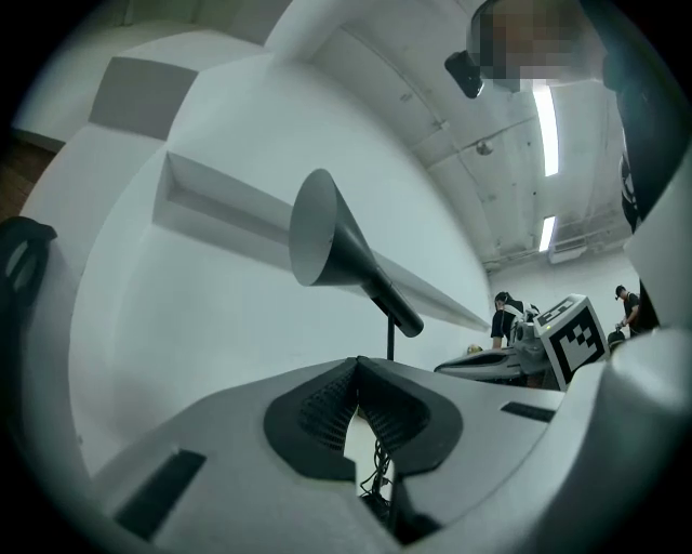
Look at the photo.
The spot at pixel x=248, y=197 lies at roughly 42 cm from the camera.
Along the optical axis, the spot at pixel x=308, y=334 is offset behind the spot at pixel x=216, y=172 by 24 cm.
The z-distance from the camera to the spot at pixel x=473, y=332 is 197 cm.
